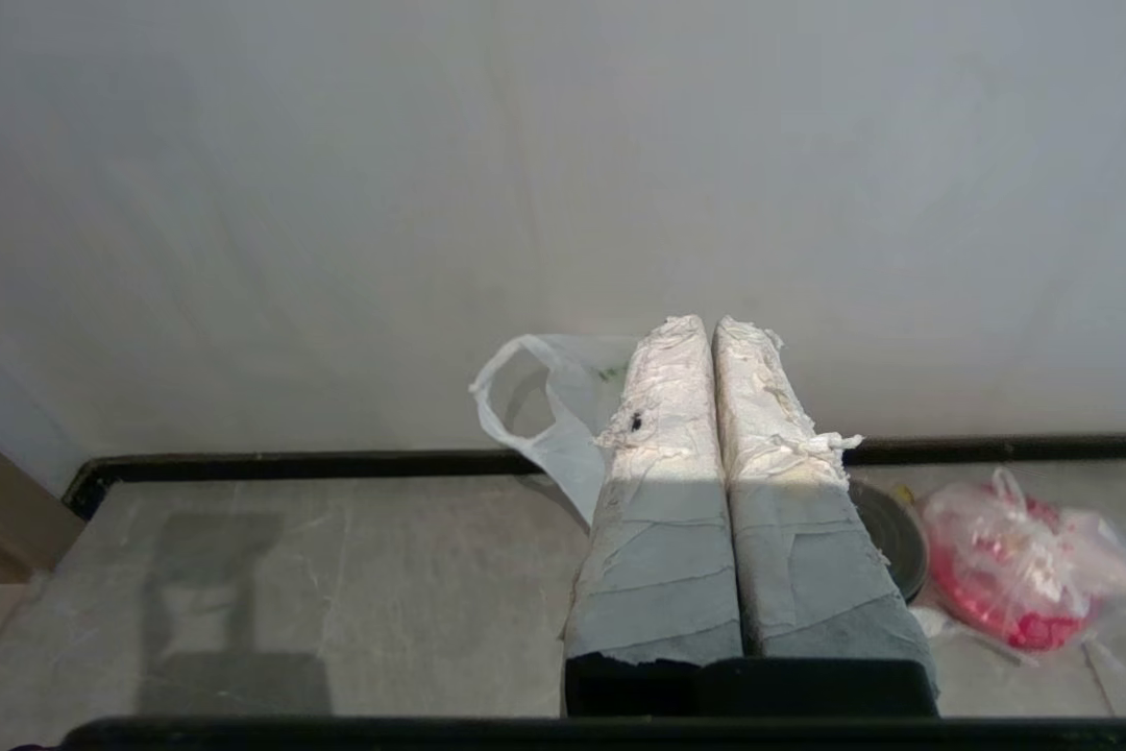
Would you mind estimating how wide the bag located at (1038, 575) is?
~20.2 cm.
Camera distance of the bag located at (1038, 575)?
~69.5 cm.
